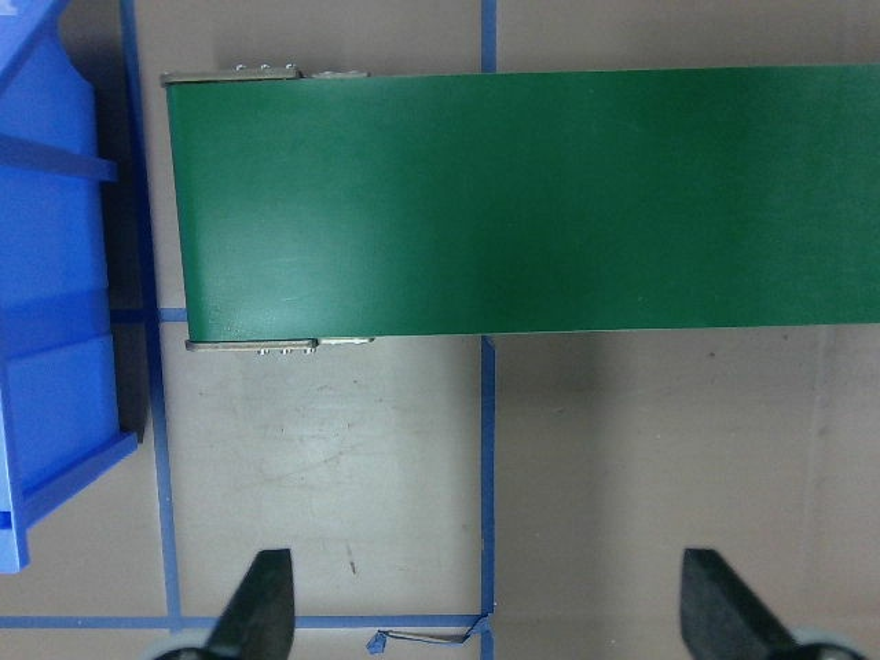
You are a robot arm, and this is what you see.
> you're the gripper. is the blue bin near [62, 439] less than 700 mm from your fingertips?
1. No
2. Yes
2.
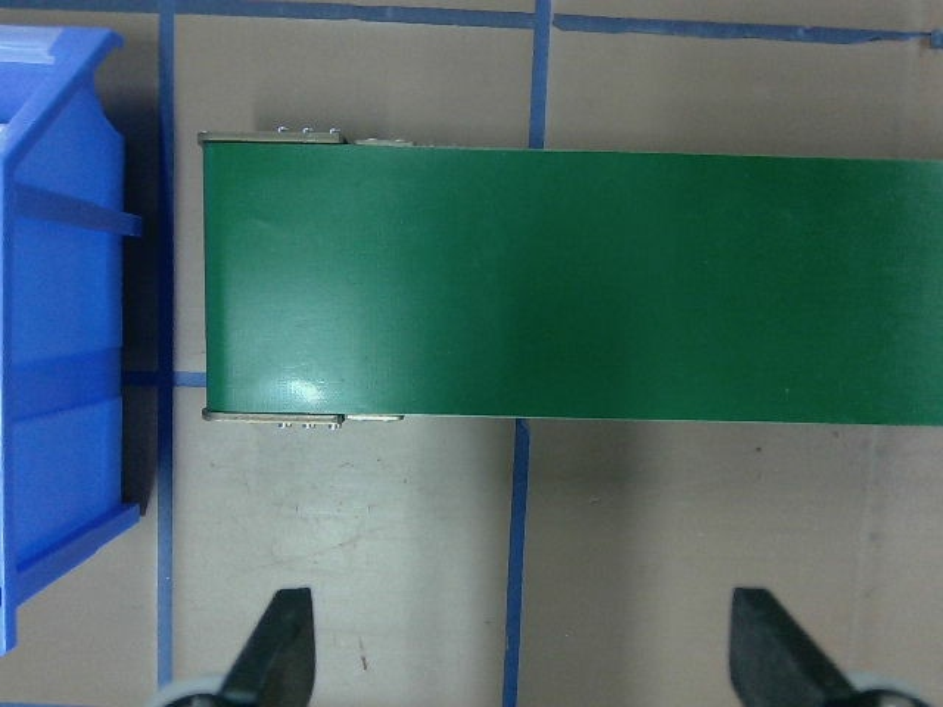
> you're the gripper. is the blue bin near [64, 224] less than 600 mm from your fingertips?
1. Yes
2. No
1.
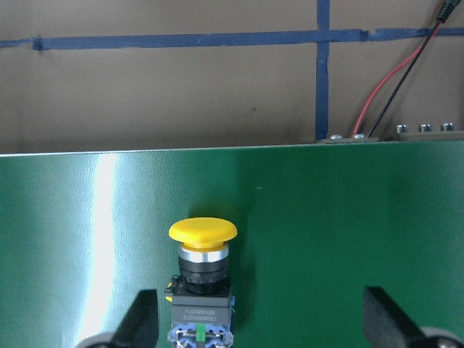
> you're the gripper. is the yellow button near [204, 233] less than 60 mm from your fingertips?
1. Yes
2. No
1.
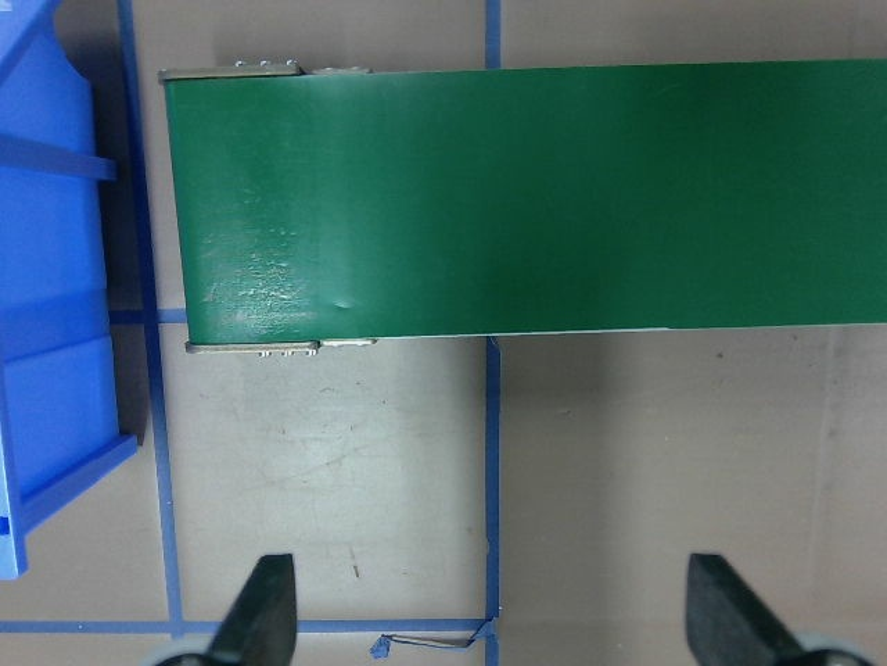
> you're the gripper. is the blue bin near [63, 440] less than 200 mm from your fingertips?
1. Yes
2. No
2.
